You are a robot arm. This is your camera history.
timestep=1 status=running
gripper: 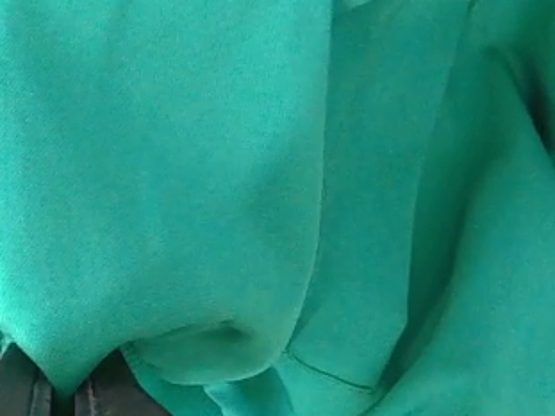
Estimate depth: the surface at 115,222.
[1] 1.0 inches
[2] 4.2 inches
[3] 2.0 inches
2
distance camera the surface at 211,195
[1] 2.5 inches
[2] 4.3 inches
2
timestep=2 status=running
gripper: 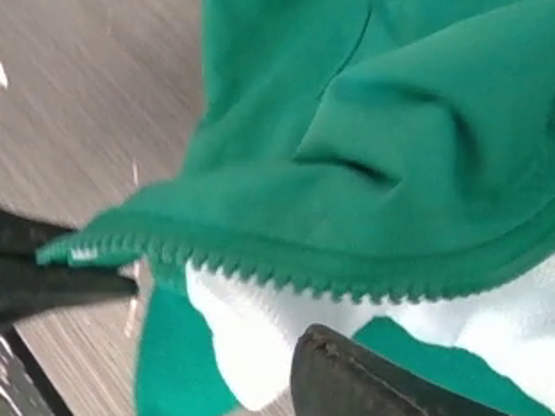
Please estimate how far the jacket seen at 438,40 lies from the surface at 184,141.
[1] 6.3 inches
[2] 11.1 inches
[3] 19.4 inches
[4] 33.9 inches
1
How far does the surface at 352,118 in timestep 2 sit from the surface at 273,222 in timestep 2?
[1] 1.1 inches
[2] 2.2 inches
1
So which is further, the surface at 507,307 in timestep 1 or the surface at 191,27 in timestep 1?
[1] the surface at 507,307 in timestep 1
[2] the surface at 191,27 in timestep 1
1
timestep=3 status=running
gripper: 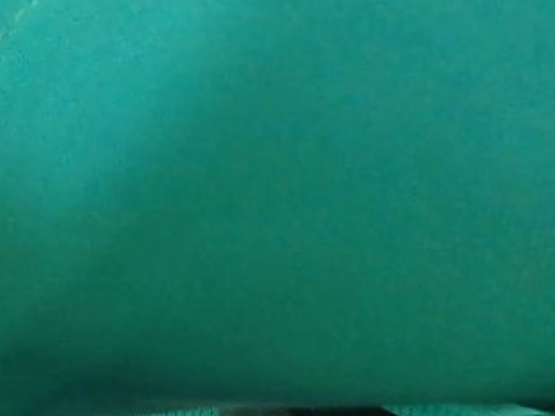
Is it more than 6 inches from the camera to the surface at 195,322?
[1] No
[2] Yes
1
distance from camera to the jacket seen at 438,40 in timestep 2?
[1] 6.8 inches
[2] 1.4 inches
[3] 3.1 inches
1
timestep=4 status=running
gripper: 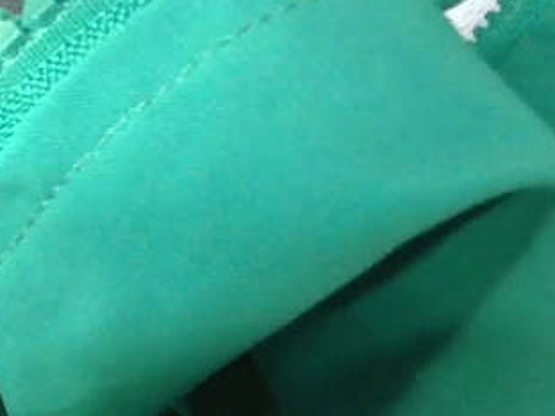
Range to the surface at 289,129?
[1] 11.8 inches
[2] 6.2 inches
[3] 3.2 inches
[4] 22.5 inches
3
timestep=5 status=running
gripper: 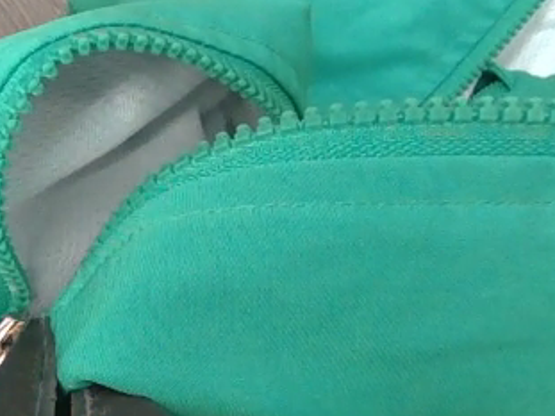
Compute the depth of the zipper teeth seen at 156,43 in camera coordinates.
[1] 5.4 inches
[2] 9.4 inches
1
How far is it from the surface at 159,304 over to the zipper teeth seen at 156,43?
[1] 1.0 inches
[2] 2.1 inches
2
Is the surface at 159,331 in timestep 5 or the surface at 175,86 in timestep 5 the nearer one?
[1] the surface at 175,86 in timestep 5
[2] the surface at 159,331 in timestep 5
2
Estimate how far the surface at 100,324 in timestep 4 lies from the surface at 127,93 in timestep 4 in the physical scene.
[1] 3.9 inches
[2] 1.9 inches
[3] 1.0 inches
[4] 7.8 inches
3
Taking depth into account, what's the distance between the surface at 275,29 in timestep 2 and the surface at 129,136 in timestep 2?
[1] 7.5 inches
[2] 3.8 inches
2
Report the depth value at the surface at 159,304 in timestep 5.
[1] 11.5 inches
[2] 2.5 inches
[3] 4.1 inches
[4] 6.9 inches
3
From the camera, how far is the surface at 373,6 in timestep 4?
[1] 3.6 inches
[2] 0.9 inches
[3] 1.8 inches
1
